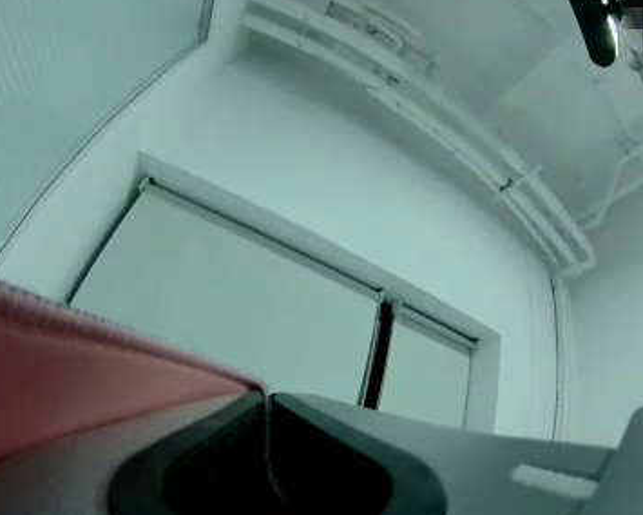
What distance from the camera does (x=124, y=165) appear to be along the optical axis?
0.880 meters

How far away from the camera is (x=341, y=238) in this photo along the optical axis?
1269mm

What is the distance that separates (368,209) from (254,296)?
74.5 centimetres

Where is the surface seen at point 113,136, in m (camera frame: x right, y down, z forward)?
(-0.697, -0.431, 0.724)

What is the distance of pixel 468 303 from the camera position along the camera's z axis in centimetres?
154.0

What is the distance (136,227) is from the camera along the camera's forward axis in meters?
0.984

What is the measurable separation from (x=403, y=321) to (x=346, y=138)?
112.3cm

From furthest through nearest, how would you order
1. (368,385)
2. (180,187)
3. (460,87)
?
(460,87)
(368,385)
(180,187)

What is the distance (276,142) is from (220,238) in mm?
592

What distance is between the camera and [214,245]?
1.126 m

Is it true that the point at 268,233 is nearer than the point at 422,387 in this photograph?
Yes

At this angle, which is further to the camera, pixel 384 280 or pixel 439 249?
pixel 439 249

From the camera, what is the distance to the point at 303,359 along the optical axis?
44.18 inches

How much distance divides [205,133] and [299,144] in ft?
1.638

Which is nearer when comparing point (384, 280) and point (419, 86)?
point (384, 280)

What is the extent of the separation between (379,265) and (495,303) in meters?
0.976

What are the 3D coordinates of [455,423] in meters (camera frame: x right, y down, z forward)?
(0.820, 0.949, 1.434)

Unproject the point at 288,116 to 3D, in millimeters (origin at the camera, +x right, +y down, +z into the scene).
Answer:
(-164, -814, 1479)

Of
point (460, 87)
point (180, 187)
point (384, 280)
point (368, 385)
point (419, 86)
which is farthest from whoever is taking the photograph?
point (460, 87)

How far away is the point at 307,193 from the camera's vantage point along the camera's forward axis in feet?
4.220

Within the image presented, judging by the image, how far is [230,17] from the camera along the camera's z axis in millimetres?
1140

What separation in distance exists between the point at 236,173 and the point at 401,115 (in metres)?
1.180

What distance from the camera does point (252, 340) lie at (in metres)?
1.052
